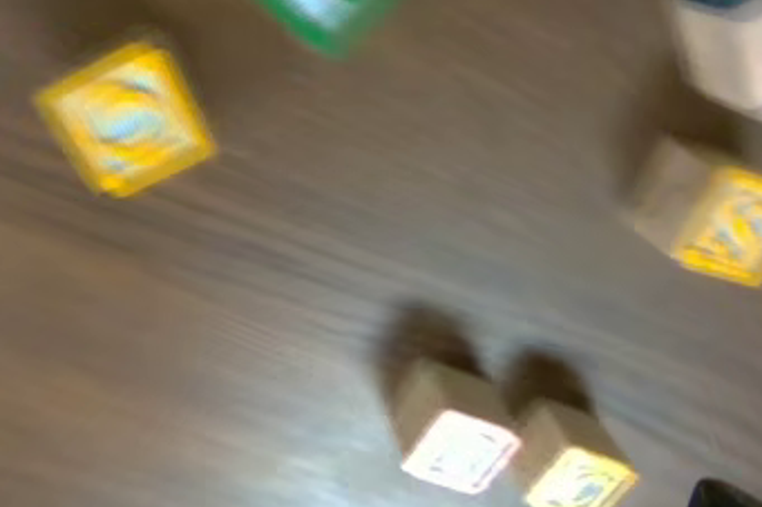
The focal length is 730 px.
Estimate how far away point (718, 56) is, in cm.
20.7
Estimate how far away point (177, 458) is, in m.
0.277
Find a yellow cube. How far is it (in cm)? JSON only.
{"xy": [121, 112], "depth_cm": 18.4}
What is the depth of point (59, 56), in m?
0.202
